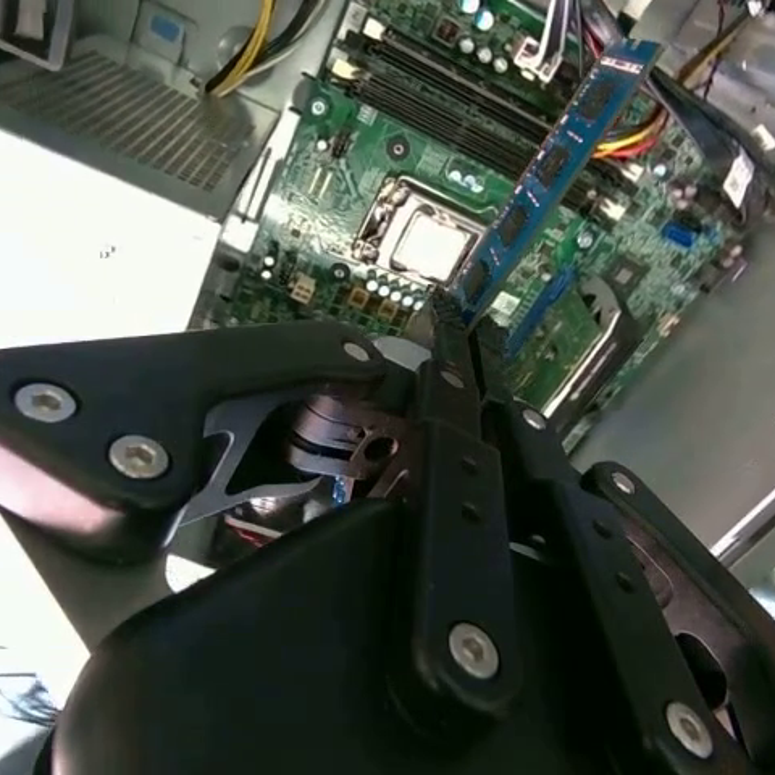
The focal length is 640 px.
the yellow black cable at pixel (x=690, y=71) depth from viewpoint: 25.8 cm
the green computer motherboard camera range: 30.7 cm
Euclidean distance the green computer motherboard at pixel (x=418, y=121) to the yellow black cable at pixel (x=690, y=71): 12.0 cm
